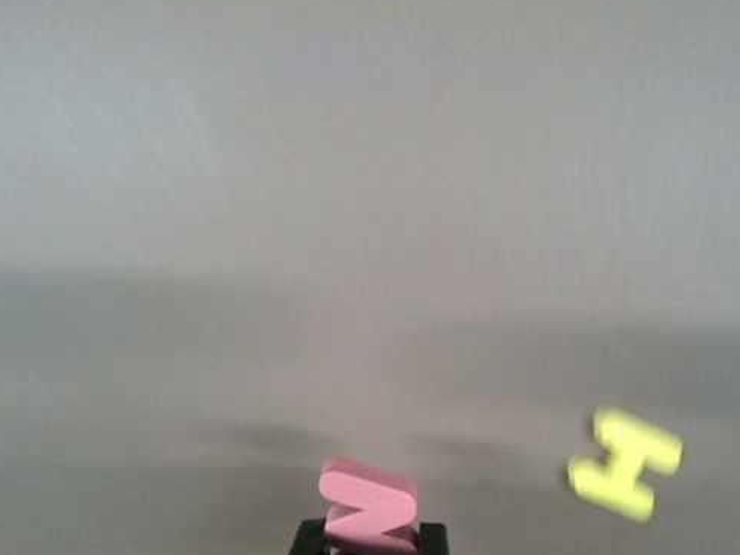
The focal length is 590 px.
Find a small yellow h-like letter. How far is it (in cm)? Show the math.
Pixel: (636, 445)
Edges: (605, 505), (643, 422)
Size in the image = sqrt((643 - 605)**2 + (505 - 422)**2) = 91 px
Physical size ~ 3.3 cm
Depth = focal length * physical size / size in the image = 590 * 3.3 / 91 = 21.4 cm
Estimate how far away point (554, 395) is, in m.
0.21
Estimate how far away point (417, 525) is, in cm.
22.2
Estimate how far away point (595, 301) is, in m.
0.21
